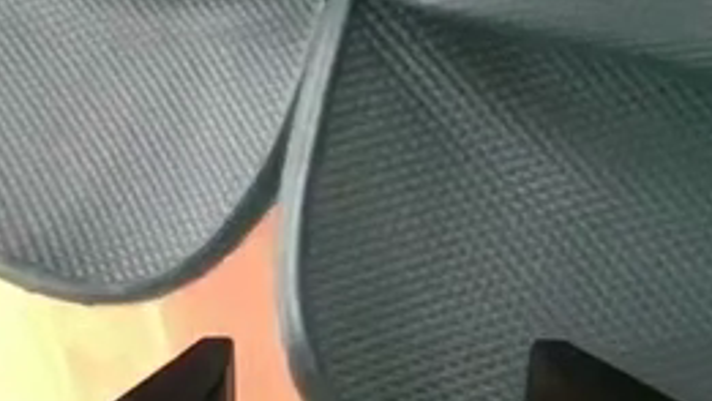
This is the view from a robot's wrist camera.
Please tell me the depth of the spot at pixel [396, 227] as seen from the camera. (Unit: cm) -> 12.2
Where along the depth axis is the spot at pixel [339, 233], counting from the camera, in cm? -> 12.3
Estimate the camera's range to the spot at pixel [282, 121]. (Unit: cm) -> 12.9
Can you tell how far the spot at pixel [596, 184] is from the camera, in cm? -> 11.7
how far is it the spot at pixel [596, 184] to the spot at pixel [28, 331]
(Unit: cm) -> 27.8
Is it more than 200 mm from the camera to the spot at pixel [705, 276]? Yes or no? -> no
